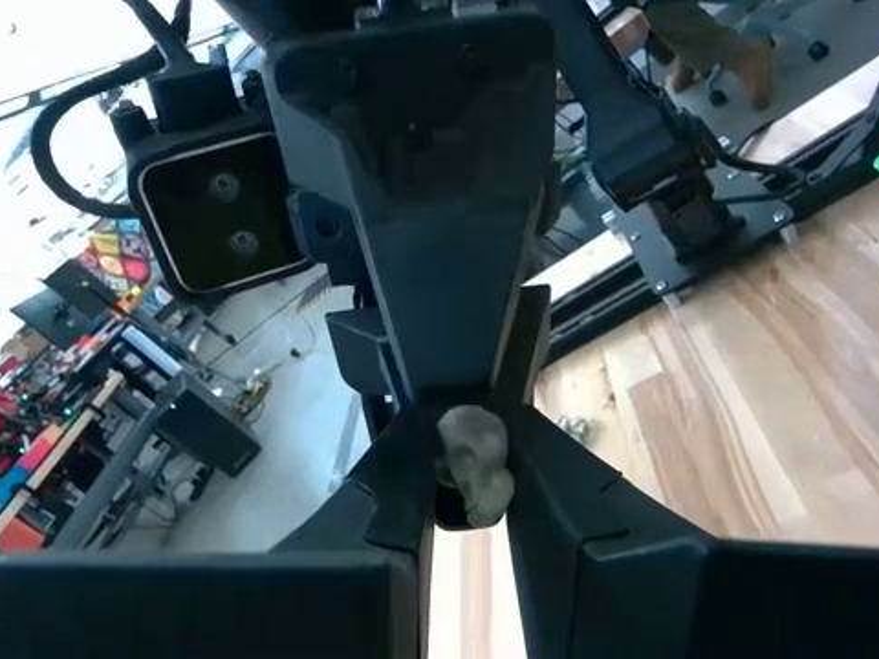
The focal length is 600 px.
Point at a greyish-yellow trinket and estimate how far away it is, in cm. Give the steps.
Location: (473, 460)
Endpoints: (466, 404), (482, 528)
Size in the image = sqrt((482 - 466)**2 + (528 - 404)**2) = 125 px
Physical size ~ 2.0 cm
Distance = focal length * physical size / size in the image = 600 * 2.0 / 125 = 9.6 cm
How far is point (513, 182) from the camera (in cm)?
10.9
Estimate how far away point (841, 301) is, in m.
0.42
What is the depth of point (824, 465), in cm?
34.9
